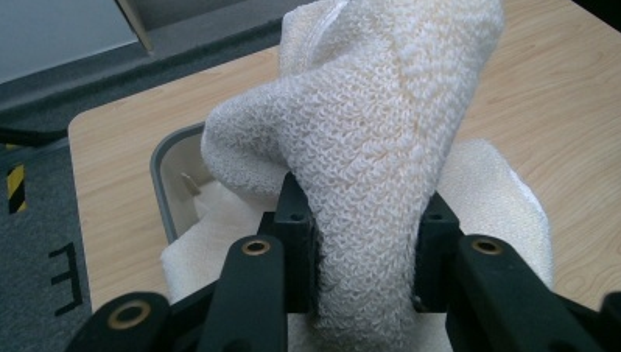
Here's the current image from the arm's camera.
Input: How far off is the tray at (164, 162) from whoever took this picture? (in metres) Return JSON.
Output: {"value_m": 0.327}
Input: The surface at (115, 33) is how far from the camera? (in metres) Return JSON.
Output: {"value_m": 1.302}
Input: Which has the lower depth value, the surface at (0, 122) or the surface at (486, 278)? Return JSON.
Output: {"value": "surface at (486, 278)"}
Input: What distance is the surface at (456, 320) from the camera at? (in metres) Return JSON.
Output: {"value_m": 0.072}
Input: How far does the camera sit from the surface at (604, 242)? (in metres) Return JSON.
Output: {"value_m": 0.350}
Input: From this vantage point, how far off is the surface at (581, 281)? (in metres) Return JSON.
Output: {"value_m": 0.331}
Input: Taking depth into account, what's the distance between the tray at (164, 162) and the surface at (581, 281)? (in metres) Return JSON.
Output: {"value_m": 0.429}
